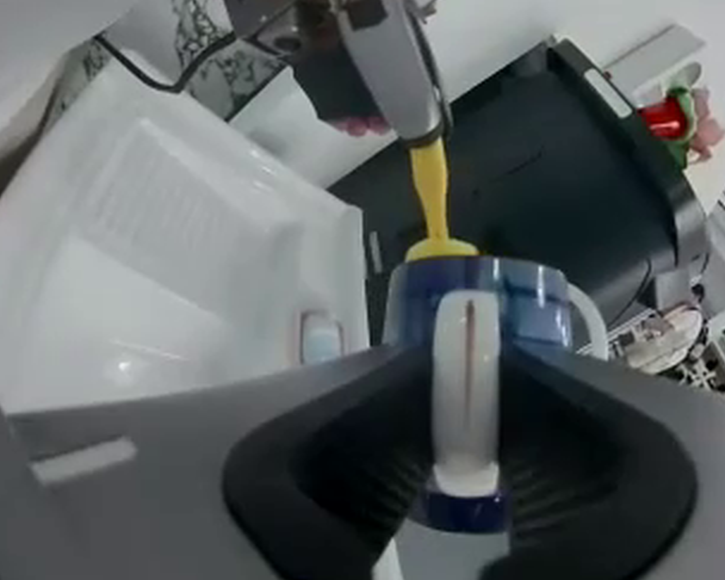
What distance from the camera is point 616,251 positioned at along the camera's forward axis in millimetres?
475

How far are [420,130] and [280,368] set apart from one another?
42.7 centimetres

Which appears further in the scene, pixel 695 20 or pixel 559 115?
pixel 695 20

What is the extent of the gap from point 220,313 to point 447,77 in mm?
591

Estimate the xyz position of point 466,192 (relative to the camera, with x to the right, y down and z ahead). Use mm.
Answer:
(194, -182, 654)

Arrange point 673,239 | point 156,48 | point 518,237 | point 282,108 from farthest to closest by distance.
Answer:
point 156,48
point 282,108
point 518,237
point 673,239

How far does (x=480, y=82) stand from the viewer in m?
0.645

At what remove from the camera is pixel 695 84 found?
1.236 m

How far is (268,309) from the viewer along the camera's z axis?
57.5cm

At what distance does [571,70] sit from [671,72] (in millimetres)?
1550

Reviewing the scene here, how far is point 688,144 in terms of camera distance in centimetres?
38.9

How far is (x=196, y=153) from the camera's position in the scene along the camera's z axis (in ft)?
1.660

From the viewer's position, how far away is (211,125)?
51.2 cm

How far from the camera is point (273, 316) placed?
0.564m

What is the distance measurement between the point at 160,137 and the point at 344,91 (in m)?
0.398

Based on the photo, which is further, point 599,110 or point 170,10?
point 170,10

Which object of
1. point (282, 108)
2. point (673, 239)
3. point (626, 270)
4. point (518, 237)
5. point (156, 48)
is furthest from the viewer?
point (156, 48)

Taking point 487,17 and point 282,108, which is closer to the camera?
point 487,17

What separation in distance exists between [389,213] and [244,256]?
328 mm

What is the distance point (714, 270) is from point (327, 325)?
20.013 ft

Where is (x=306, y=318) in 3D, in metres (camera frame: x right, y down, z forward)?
(-0.077, 0.040, 0.532)

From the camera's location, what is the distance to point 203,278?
512 mm

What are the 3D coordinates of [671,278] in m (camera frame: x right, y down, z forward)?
(0.501, 0.015, 0.472)
